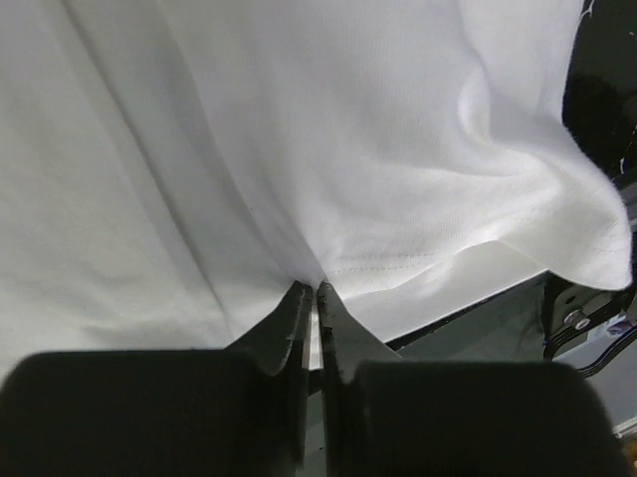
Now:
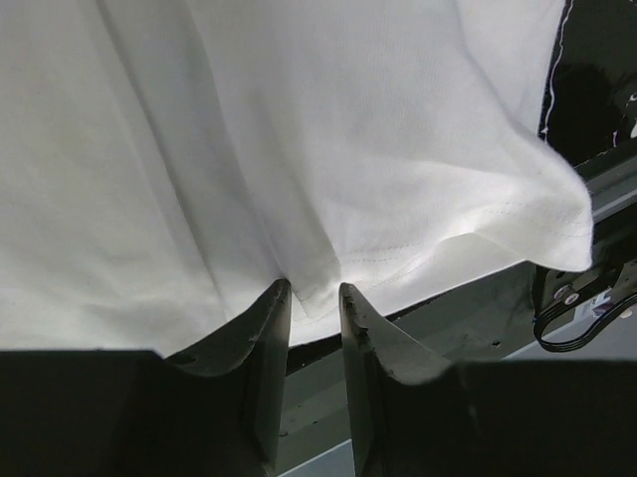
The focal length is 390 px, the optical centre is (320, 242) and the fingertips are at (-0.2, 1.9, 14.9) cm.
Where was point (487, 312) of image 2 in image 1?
[495, 337]
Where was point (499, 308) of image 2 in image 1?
[507, 333]
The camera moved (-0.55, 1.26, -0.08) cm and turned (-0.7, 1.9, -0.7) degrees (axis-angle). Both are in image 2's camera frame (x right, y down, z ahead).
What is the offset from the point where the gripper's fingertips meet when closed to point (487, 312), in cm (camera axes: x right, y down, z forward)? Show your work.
In image 1: (495, 337)
Lens distortion: small
Without the rotation = (495, 337) rotated by (0.7, -1.9, 0.7) degrees = (478, 333)
Shift in y = 333 − 312 = 21 px
Pixels from centre = 333 − 242 = 91 px
Depth = (focal length × move down − pixels from centre × move ahead) ÷ shift = (390 × 1.26 − 91 × (-0.08)) ÷ 21 = (491.4 − (-7.28)) ÷ 21 = 498.68 ÷ 21 = 23.7 cm
Right of the camera ≈ 10.3 cm
Down from the camera ≈ 4.3 cm
From the fingertips = (right, down, depth) − fingertips = (10.3, 4.3, 23.7) − (-0.2, 1.9, 14.9) = (10.5, 2.4, 8.8) cm
Between the fingers? no
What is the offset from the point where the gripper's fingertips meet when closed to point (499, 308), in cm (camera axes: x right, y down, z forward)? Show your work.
In image 1: (507, 333)
Lens distortion: small
Without the rotation = (507, 333) rotated by (0.7, -1.9, 0.7) degrees = (490, 329)
Shift in y = 329 − 308 = 21 px
Pixels from centre = 329 − 242 = 87 px
Depth = (focal length × move down − pixels from centre × move ahead) ÷ shift = (390 × 1.26 − 87 × (-0.08)) ÷ 21 = (491.4 − (-6.96)) ÷ 21 = 498.36 ÷ 21 = 23.7 cm
Right of the camera ≈ 11.0 cm
Down from the camera ≈ 4.1 cm
From the fingertips = (right, down, depth) − fingertips = (11.0, 4.1, 23.7) − (-0.2, 1.9, 14.9) = (11.2, 2.2, 8.8) cm
Between the fingers? no
